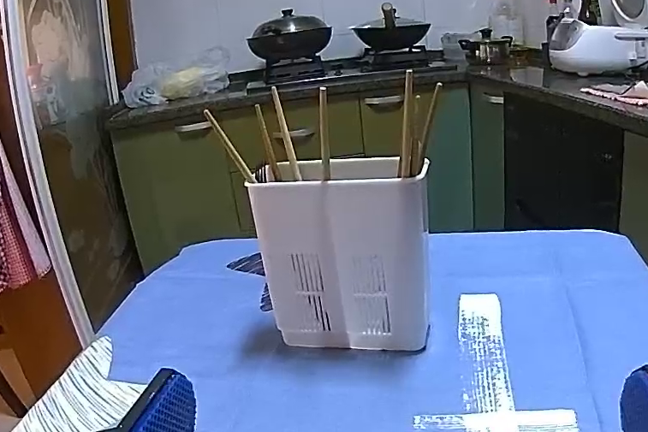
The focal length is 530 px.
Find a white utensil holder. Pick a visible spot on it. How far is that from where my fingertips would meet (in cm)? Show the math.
Where the fingertips would meet: at (406, 377), depth ≈ 12.9 cm
White utensil holder: at (346, 244), depth ≈ 41.4 cm
Forward = object depth - fingertip depth = 41.4 - 12.9 = 28.5 cm
Right of the fingertips ≈ -4.5 cm
Down from the fingertips ≈ -2.7 cm
Straight-line distance = √(forward² + right² + down²) = √(28.5² + (-4.5)² + (-2.7)²) = 29.0 cm
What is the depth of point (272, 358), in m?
0.455
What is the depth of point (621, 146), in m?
1.042
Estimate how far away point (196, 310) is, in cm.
54.1
